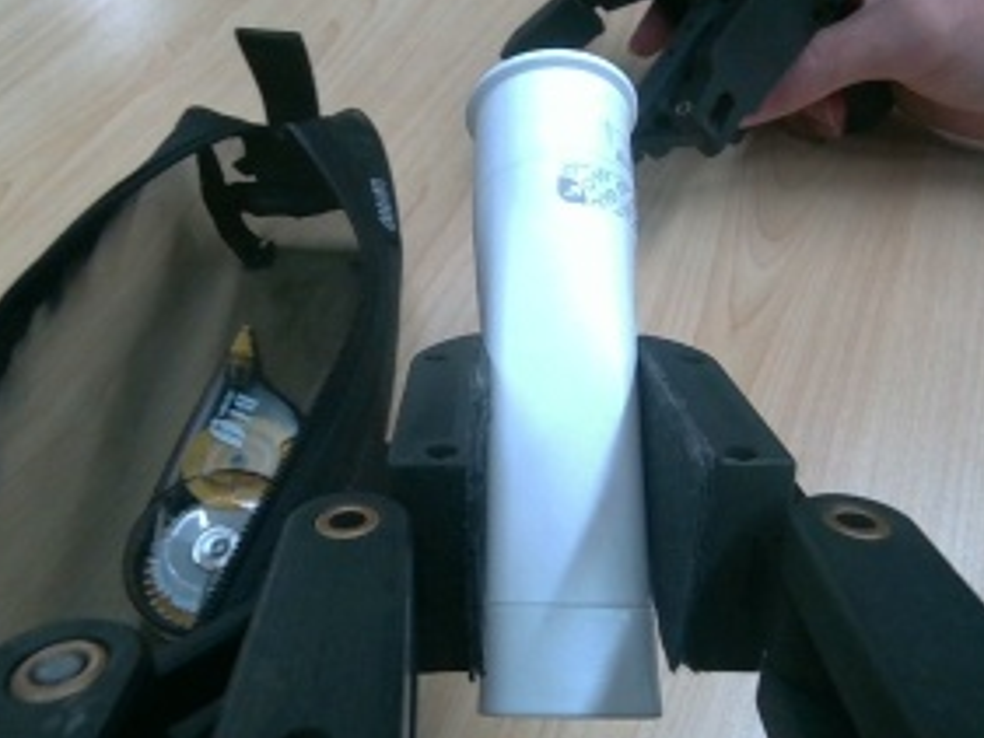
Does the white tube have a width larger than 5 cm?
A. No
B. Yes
A
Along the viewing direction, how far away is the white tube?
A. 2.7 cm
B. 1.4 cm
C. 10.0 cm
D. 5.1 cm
C
